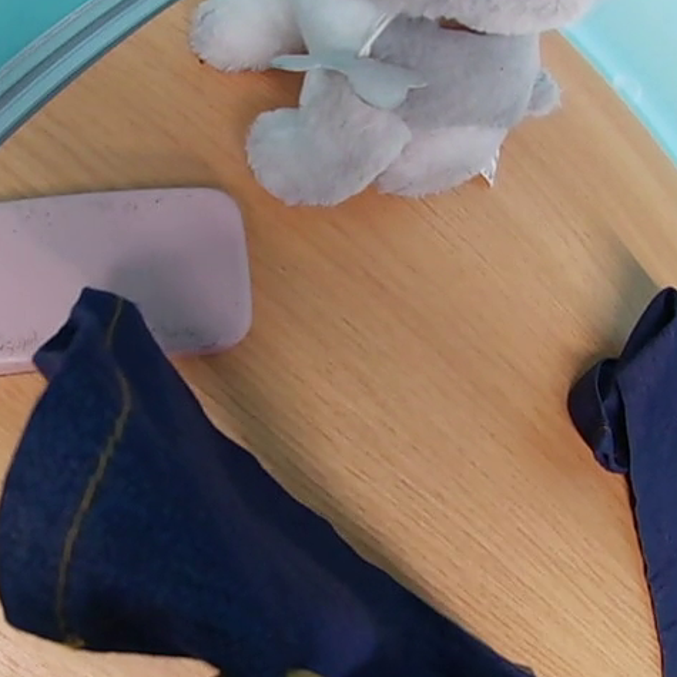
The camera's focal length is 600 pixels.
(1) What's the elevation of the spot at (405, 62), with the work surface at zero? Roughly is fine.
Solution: It's 10 centimetres up.
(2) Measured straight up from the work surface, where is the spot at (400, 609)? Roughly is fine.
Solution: It's 0 centimetres up.
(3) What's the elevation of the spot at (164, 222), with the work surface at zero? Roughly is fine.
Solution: Its height is 3 centimetres.
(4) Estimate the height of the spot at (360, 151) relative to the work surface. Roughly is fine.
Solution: Its height is 6 centimetres.
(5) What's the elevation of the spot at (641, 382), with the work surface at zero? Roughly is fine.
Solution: Its height is 4 centimetres.
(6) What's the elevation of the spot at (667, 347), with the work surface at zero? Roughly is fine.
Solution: It's 5 centimetres up.
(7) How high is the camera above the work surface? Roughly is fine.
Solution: It's 25 centimetres up.
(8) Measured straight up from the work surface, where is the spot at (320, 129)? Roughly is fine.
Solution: It's 5 centimetres up.
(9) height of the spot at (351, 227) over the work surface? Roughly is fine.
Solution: Its height is 0 centimetres.
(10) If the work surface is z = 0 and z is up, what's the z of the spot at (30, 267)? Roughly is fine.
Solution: Its height is 3 centimetres.
